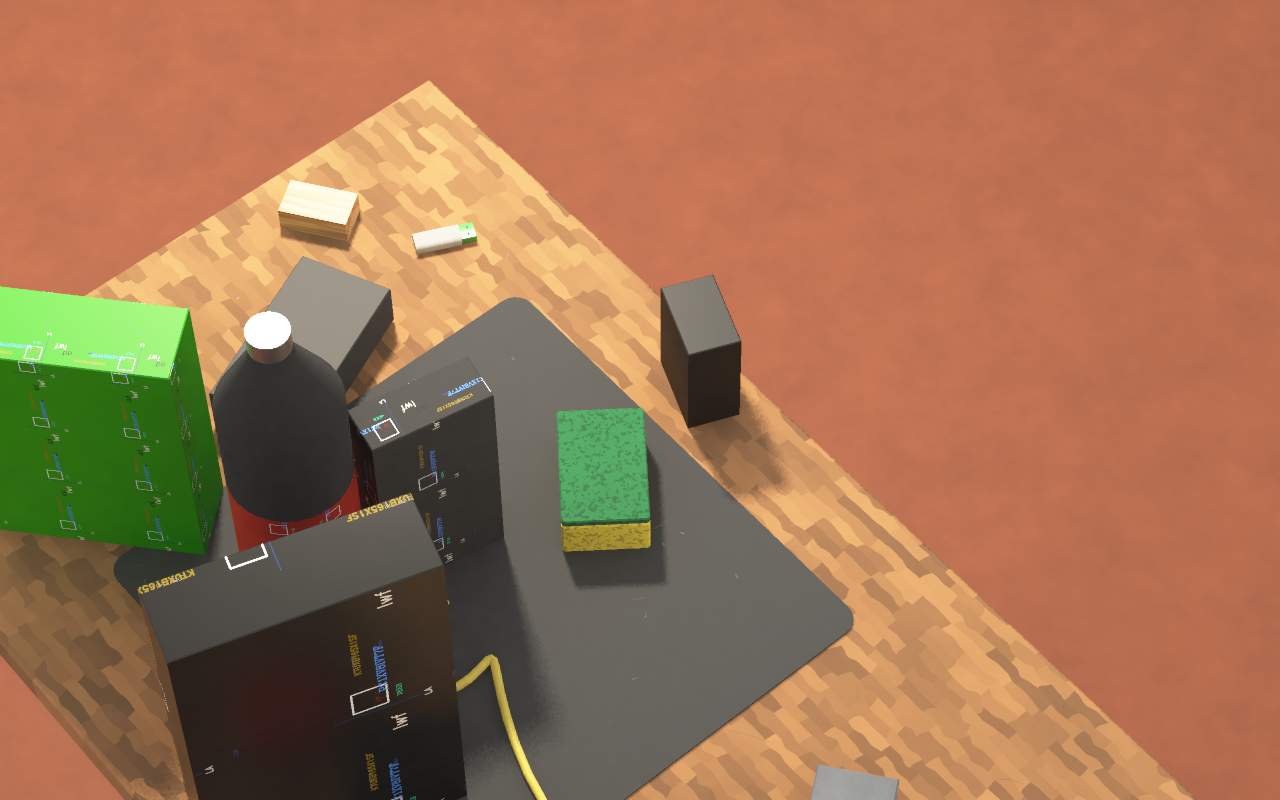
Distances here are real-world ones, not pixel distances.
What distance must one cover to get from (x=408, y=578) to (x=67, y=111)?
62.16 inches

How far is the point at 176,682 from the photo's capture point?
2.06 metres

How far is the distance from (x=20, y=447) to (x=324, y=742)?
1.113 feet

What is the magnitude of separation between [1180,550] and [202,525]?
114.4 centimetres

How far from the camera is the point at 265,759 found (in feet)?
7.14

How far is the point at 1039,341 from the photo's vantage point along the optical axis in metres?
3.35

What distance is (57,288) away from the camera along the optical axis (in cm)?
339.9

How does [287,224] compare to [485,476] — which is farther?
[287,224]

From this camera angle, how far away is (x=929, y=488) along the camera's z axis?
3251 mm

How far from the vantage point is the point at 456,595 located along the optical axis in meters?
2.42

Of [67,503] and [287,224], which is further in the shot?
[287,224]

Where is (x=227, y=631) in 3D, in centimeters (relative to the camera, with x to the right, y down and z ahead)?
(-25.1, 14.1, 205.7)

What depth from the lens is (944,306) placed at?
3.38 m

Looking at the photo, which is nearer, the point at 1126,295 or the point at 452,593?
the point at 452,593

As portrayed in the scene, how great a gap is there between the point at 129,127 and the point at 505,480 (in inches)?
46.59

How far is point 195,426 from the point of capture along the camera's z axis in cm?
235.7

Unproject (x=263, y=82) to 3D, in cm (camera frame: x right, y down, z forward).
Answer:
(-39.5, -33.3, 355.5)
